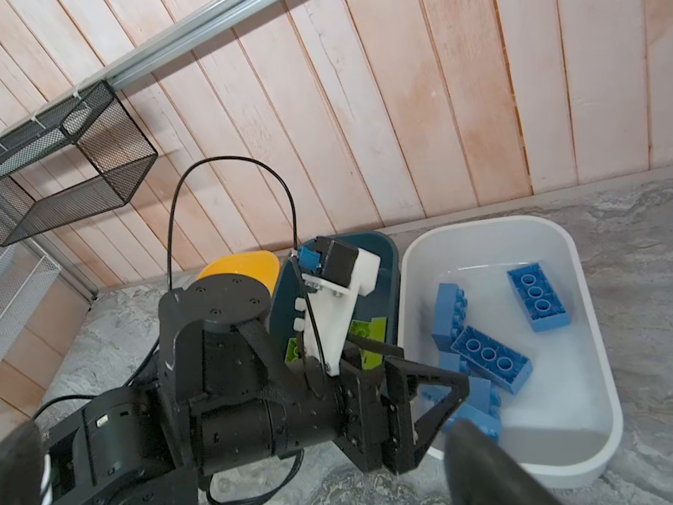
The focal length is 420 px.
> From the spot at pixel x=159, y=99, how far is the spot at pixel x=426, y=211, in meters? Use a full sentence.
The distance separating the spot at pixel x=159, y=99 and the spot at pixel x=426, y=211 is roughly 0.443 metres.
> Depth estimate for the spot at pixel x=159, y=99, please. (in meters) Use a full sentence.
The spot at pixel x=159, y=99 appears at a camera distance of 0.588 metres.
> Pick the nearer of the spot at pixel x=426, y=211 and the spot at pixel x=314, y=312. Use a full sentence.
Looking at the spot at pixel x=426, y=211 and the spot at pixel x=314, y=312, the camera sits closer to the spot at pixel x=314, y=312.
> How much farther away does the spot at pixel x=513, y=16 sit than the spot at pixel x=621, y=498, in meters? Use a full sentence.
The range offset of the spot at pixel x=513, y=16 beyond the spot at pixel x=621, y=498 is 0.075 metres.
